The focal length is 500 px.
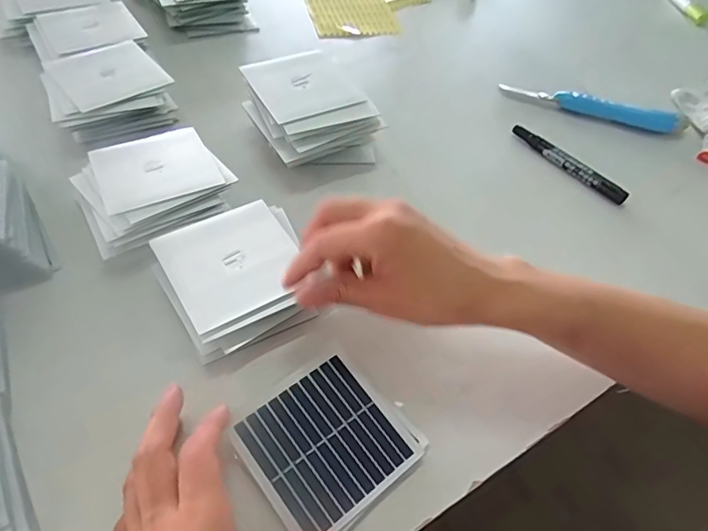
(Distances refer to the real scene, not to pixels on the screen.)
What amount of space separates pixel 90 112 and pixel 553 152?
445 mm

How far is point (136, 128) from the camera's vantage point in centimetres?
47.8

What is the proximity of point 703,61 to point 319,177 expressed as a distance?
65.6cm

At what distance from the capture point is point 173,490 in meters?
0.246

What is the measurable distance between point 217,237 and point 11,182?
17.3 centimetres

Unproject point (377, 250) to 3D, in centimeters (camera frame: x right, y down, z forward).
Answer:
(1.3, -0.9, 27.8)

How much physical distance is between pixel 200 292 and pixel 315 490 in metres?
0.146

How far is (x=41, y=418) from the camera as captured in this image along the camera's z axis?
11.95 inches

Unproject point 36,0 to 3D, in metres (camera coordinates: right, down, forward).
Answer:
(-0.357, -0.298, 0.557)

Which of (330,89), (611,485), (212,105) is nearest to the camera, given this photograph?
(330,89)

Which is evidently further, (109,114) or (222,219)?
(109,114)

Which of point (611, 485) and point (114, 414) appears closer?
point (114, 414)

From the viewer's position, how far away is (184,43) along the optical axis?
0.614m

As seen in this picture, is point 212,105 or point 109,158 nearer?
point 109,158

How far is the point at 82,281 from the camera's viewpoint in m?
0.371

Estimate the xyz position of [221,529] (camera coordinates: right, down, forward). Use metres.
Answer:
(-0.063, 0.125, 0.235)

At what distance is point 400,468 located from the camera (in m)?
0.298

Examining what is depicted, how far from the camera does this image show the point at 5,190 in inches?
14.77

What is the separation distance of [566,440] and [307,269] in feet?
2.947

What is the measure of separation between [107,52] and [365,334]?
0.395 m

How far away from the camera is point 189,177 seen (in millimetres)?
399

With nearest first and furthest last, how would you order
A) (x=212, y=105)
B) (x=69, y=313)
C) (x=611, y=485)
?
(x=69, y=313) < (x=212, y=105) < (x=611, y=485)

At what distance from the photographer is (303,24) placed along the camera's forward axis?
2.163ft
